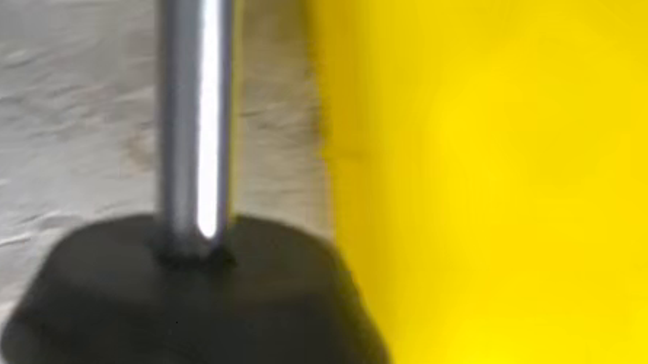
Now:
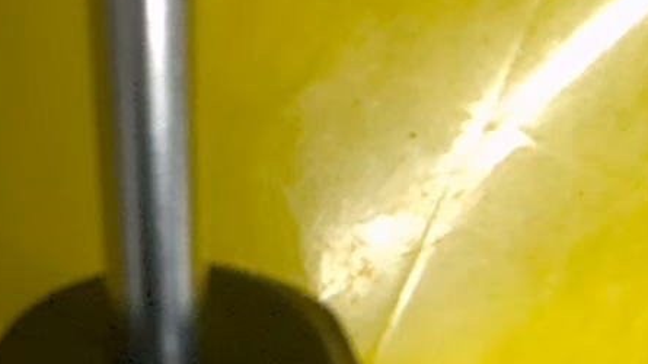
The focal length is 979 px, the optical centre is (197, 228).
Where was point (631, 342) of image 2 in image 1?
out of view
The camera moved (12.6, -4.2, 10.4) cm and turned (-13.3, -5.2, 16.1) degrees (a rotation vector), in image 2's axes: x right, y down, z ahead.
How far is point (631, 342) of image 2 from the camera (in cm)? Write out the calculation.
Same point in image 1: out of view, so can't triangulate
Depth: about 13.4 cm
